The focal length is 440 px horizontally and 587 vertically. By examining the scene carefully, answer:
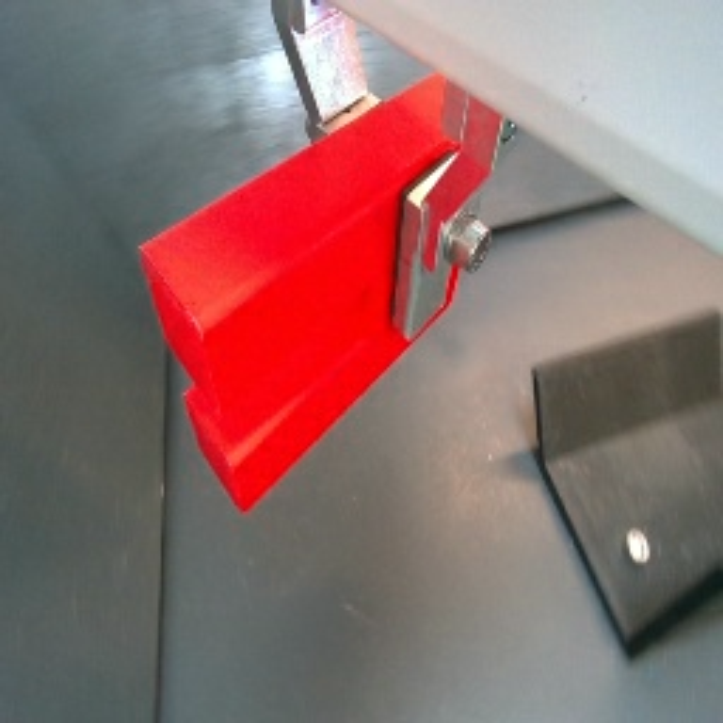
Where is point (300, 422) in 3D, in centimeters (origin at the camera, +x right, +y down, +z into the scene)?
(-1.6, 1.3, 13.2)

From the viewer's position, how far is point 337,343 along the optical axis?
0.424 ft

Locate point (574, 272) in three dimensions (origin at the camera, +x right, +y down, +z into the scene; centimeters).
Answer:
(16.3, -5.1, 32.4)

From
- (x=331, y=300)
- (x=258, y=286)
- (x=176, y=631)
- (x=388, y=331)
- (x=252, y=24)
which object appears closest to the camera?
(x=258, y=286)

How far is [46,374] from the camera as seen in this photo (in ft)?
0.706

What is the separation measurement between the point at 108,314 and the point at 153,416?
0.179ft

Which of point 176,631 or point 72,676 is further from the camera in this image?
point 176,631

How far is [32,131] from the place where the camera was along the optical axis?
0.279m

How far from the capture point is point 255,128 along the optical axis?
304 millimetres

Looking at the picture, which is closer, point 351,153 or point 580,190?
point 351,153

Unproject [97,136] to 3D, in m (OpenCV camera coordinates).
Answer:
(-0.168, -0.112, 0.288)

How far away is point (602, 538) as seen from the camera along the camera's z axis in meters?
0.218

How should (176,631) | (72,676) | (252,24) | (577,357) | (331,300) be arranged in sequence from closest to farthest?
1. (331,300)
2. (72,676)
3. (176,631)
4. (577,357)
5. (252,24)

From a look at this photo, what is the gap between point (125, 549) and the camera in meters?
0.207

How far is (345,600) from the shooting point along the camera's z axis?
0.703ft

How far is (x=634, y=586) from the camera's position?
207mm

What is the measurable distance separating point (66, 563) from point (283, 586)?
95mm

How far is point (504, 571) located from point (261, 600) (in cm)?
12.0

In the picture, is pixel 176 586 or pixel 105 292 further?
pixel 105 292

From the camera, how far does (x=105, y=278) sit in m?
0.272

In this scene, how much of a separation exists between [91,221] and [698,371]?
0.376 meters

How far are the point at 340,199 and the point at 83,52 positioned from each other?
0.271 meters

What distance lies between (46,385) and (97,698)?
4.36 inches
